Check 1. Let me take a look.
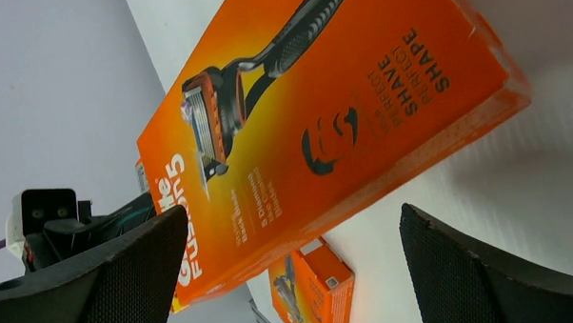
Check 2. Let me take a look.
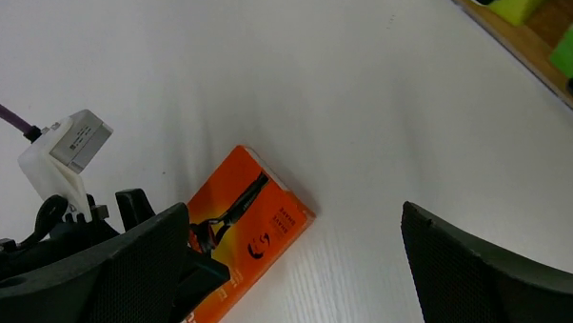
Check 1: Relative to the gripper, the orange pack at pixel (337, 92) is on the right.
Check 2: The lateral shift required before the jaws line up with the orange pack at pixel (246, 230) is 0.044 metres to the left.
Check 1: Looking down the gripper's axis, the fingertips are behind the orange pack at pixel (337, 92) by 0.010 metres.
